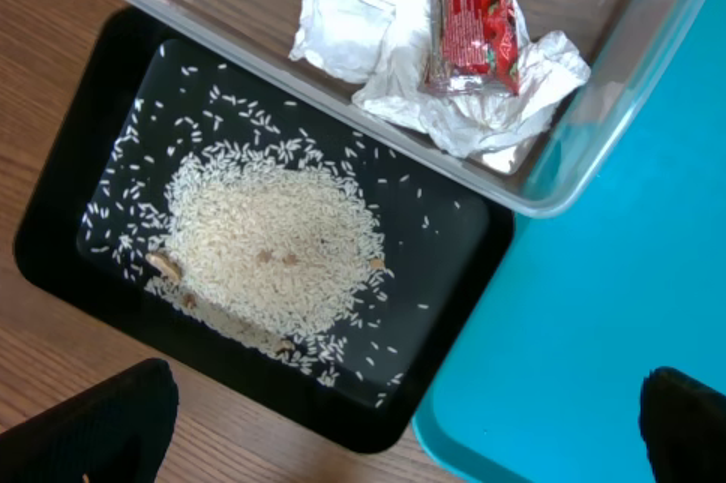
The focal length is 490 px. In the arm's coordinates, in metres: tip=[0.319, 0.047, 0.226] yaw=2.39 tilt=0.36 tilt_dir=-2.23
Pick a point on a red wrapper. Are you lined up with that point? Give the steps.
Red wrapper: pixel (474, 53)
Going straight down, the gripper lands at: (420, 232)
Offset right in the image ≈ 0.028 m
Offset up in the image ≈ 0.104 m
Image right, in the arm's axes = (cos(yaw), sin(yaw)) = (cos(2.39), sin(2.39)) = (-0.731, 0.683)
Image up, in the arm's axes = (-sin(yaw), cos(yaw)) = (-0.683, -0.731)
Move = offset right * image right + offset up * image up = 0.028 * (-0.731, 0.683) + 0.104 * (-0.683, -0.731) = (-0.091, -0.057) m
Target = tip + move = (0.319, 0.047) + (-0.091, -0.057) = (0.228, -0.010) m
Length of the move = sqrt((-0.091)^2 + (-0.057)^2) = 0.107 m
Lined up (within 0.02 m)? 0.107 >= 0.02, so no
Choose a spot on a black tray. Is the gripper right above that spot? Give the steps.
Black tray: pixel (71, 272)
Going straight down, the gripper lands at: (420, 232)
Offset right in the image ≈ -0.235 m
Offset up in the image ≈ -0.030 m
Image right, in the arm's axes = (cos(yaw), sin(yaw)) = (cos(2.39), sin(2.39)) = (-0.731, 0.683)
Image up, in the arm's axes = (-sin(yaw), cos(yaw)) = (-0.683, -0.731)
Move = offset right * image right + offset up * image up = -0.235 * (-0.731, 0.683) + (-0.030) * (-0.683, -0.731) = (0.192, -0.139) m
Target = tip + move = (0.319, 0.047) + (0.192, -0.139) = (0.511, -0.092) m
Length of the move = sqrt(0.192^2 + (-0.139)^2) = 0.237 m
Lined up (within 0.02 m)? 0.237 >= 0.02, so no
